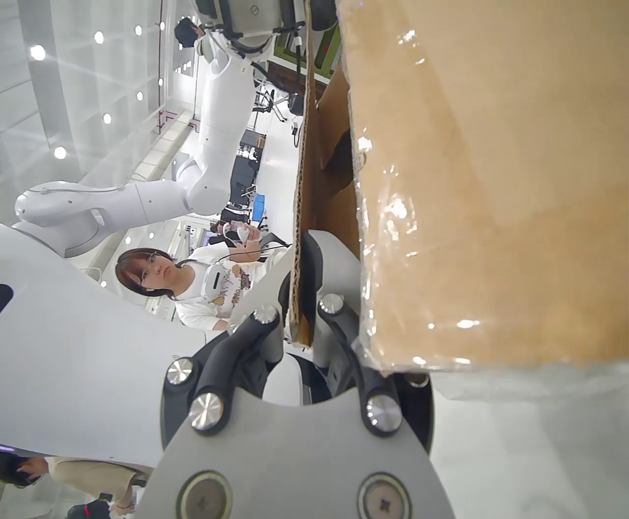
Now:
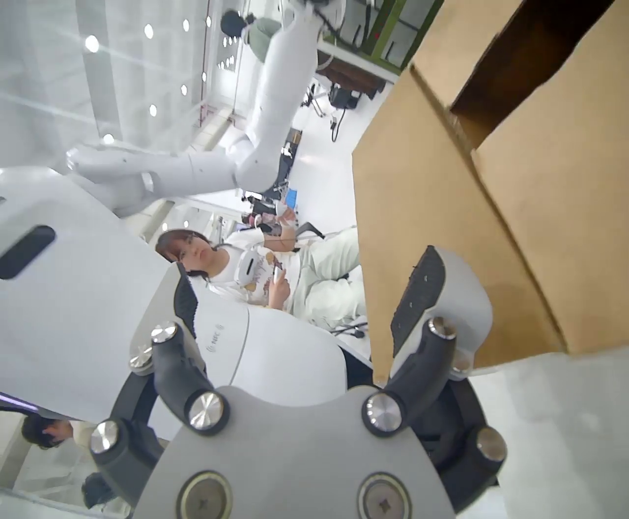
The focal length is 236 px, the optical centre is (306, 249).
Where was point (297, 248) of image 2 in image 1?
[263, 258]
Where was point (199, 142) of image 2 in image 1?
[160, 149]
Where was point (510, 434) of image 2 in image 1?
hidden
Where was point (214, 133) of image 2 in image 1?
[174, 140]
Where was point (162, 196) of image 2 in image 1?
[114, 230]
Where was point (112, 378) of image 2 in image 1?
[77, 415]
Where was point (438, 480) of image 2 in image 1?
on the gripper
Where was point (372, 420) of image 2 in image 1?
on the gripper
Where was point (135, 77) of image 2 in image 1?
[86, 86]
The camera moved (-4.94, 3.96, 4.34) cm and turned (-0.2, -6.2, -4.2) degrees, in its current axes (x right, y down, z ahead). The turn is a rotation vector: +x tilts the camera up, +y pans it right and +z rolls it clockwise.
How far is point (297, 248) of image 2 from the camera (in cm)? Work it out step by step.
In image 1: (263, 258)
Lens distortion: small
With the camera's turn undone = (263, 258) rotated by (0.2, 6.2, 4.2) degrees = (288, 255)
Parallax in x = 288 − 297 = -9 px, too small to triangulate
Depth ≈ 121.6 cm
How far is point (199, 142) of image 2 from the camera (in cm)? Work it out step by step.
In image 1: (160, 149)
Lens distortion: small
With the camera's turn undone = (160, 149) rotated by (0.2, 6.2, 4.2) degrees = (200, 145)
Parallax in y = 145 − 142 = 3 px, too small to triangulate
Depth ≈ 628.0 cm
